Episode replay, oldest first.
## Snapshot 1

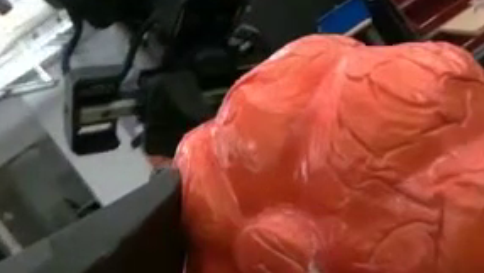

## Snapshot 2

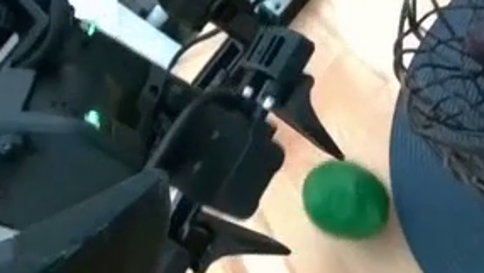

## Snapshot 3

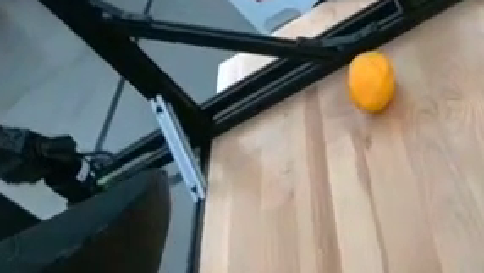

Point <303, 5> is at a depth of 2.562 metres.
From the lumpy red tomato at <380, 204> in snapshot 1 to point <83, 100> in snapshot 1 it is 0.283 metres.
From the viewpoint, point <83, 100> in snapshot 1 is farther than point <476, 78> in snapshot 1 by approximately 0.252 metres.
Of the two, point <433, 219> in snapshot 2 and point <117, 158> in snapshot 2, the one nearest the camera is point <117, 158> in snapshot 2.
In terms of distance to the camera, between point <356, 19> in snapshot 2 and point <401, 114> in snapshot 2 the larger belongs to point <356, 19> in snapshot 2.
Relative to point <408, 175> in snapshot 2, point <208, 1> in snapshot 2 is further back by 0.151 metres.
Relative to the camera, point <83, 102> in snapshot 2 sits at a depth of 0.259 metres.
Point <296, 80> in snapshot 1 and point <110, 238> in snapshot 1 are 0.039 metres apart.
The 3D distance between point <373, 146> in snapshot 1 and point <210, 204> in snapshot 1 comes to 0.029 metres.
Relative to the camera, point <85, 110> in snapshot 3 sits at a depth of 3.605 metres.
